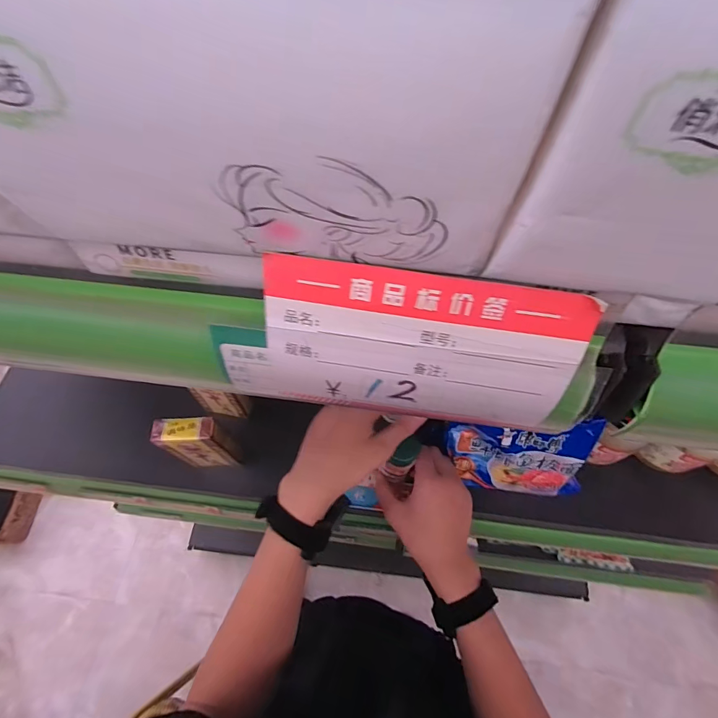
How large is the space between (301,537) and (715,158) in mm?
365

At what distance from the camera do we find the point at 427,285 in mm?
106

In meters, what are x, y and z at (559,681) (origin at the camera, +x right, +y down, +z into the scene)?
(0.591, 0.953, 1.176)

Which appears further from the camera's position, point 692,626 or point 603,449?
point 692,626

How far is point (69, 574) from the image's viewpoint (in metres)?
1.226

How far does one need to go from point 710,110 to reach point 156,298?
142 millimetres

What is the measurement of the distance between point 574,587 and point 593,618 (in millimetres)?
194

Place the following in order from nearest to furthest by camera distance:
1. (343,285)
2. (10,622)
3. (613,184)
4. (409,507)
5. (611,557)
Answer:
(613,184)
(343,285)
(409,507)
(611,557)
(10,622)

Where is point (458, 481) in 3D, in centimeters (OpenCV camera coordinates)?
(10.7, 13.1, 42.8)

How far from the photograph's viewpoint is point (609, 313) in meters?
0.112

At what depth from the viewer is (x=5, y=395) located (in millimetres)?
543

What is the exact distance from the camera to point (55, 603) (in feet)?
3.886

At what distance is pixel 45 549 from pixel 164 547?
354mm

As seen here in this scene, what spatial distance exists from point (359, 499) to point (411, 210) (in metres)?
0.444

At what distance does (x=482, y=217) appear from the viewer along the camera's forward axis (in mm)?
85

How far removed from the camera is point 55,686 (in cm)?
107.9

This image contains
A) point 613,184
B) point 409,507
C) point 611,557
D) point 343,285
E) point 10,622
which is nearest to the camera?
point 613,184

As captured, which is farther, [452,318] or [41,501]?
[41,501]

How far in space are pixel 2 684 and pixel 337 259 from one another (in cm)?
163.3

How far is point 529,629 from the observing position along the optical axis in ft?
4.002

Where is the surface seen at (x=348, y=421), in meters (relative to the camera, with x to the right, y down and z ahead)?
(-0.010, 0.059, 0.373)

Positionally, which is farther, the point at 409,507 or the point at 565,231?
the point at 409,507

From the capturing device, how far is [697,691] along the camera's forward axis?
105.6cm
